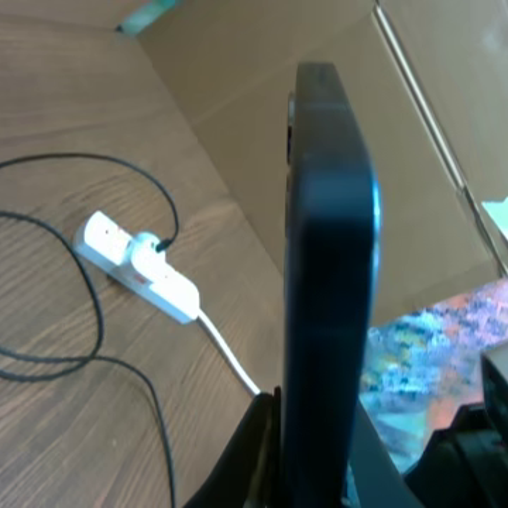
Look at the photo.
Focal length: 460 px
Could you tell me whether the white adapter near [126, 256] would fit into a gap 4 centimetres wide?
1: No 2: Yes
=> 1
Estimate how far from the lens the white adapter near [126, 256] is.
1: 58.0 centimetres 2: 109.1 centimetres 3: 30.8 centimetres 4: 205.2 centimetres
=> 1
